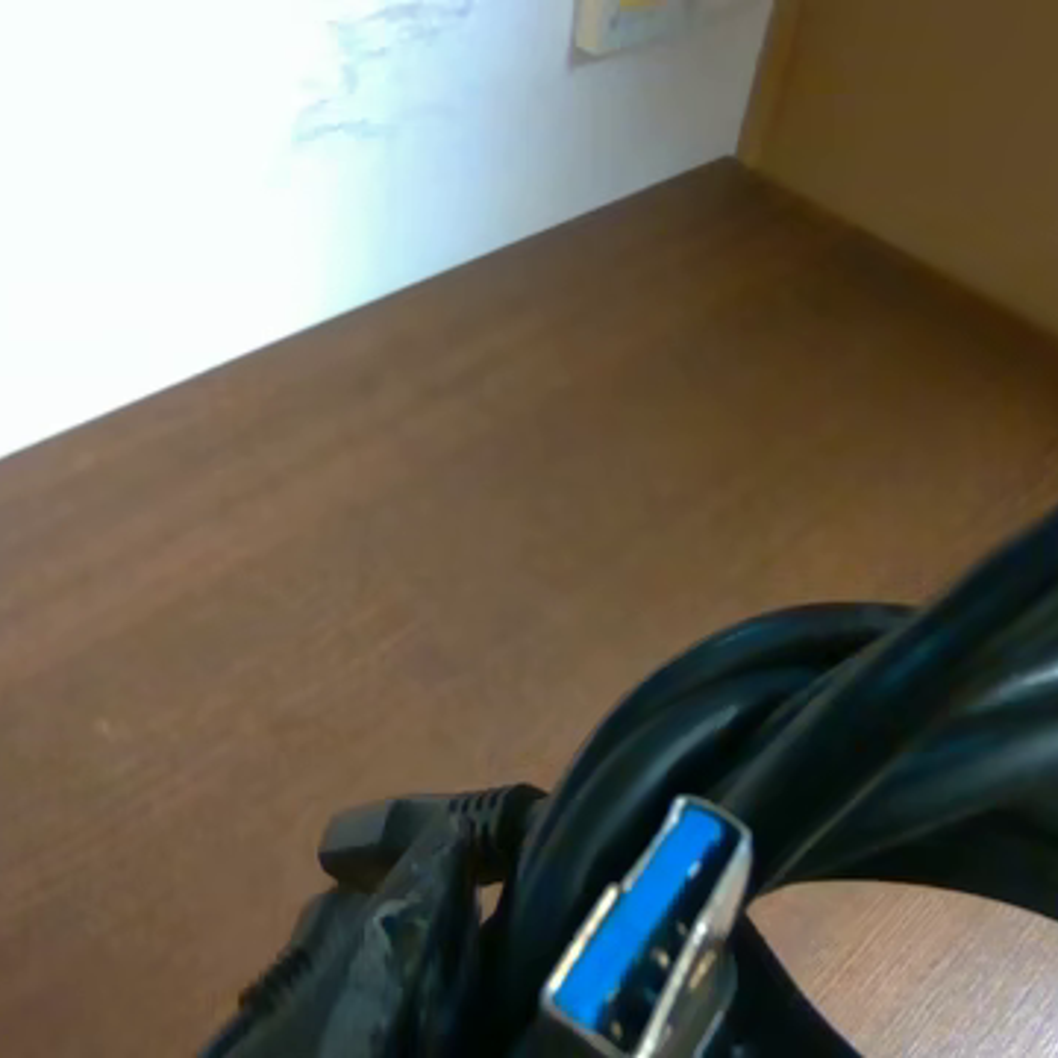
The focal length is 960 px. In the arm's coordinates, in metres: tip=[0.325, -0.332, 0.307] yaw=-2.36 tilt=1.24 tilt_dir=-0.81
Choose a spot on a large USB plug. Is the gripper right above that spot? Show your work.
Large USB plug: at (636, 997)
Going straight down, the gripper lands at: (565, 868)
Offset right in the image ≈ 0.004 m
Offset up in the image ≈ -0.017 m
Image right, in the arm's axes = (cos(yaw), sin(yaw)) = (cos(-2.36), sin(-2.36)) = (-0.710, -0.704)
Image up, in the arm's axes = (-sin(yaw), cos(yaw)) = (0.704, -0.710)
Move = offset right × image right + offset up × image up = 0.004 × (-0.710, -0.704) + (-0.017) × (0.704, -0.710) = (-0.015, 0.009) m
New position = tip + move = (0.325, -0.332) + (-0.015, 0.009) = (0.310, -0.323) m
Distance to move = √((-0.015)² + 0.009²) = 0.017 m
Lined up (within 0.02 m)? 0.017 < 0.02, so yes
